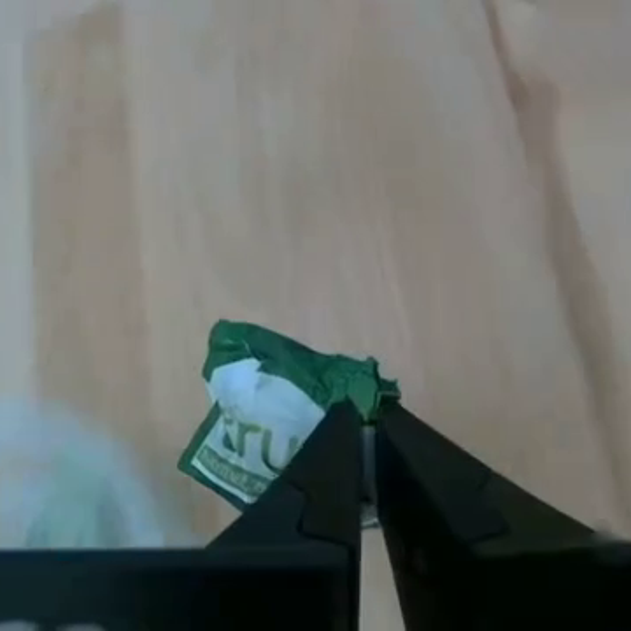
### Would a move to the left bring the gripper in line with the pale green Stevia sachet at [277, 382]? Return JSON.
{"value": true}

